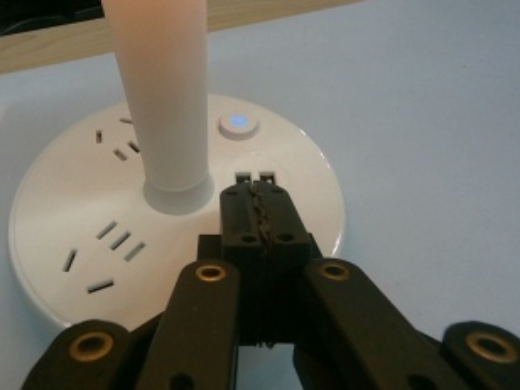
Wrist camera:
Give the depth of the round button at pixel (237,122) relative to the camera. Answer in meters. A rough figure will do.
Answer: About 0.15 m.
